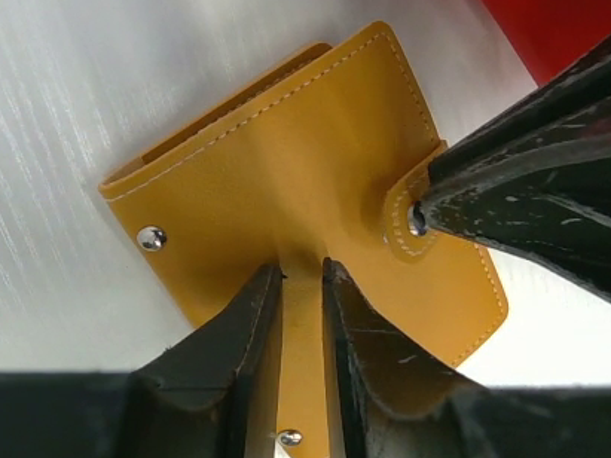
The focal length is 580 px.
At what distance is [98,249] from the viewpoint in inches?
5.55

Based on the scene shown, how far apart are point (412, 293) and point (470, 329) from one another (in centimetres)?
2.8

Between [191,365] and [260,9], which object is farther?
[260,9]

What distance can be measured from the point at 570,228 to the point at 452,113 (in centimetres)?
6.9

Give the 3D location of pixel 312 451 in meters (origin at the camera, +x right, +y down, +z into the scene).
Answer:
(0.002, 0.063, 0.169)

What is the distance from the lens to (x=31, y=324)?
138 millimetres

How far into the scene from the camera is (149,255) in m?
0.137

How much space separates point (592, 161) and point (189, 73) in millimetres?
91

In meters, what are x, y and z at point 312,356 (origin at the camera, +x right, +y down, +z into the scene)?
(0.002, 0.034, 0.160)

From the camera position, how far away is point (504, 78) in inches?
7.26

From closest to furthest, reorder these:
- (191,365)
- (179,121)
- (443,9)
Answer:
(191,365) → (179,121) → (443,9)

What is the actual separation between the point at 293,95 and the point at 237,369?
7.6 cm

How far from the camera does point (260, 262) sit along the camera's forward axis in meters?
0.146

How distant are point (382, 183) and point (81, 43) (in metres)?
0.081

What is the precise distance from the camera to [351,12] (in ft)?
0.509

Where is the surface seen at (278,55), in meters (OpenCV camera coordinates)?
(-0.007, -0.045, 0.149)

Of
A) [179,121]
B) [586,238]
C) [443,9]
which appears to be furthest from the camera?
[443,9]

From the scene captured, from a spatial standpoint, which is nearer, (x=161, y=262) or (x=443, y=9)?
(x=161, y=262)

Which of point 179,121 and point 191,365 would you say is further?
point 179,121

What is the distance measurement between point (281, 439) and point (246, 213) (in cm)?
6.8

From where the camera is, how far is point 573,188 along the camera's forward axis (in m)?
0.112

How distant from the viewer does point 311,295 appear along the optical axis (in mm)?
154

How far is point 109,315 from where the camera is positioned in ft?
0.479
